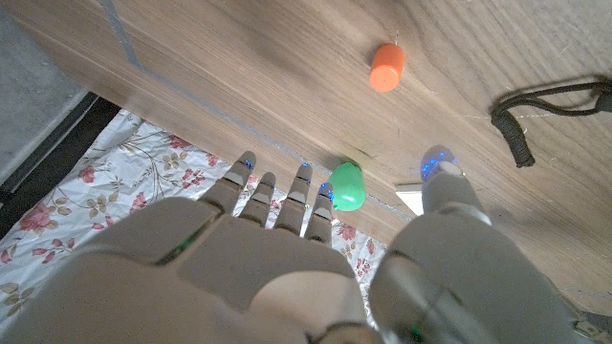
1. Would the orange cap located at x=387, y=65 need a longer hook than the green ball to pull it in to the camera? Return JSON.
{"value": "no"}
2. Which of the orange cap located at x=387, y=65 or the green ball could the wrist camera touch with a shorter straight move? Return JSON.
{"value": "the orange cap"}
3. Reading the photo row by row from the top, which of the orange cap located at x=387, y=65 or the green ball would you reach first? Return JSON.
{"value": "the orange cap"}
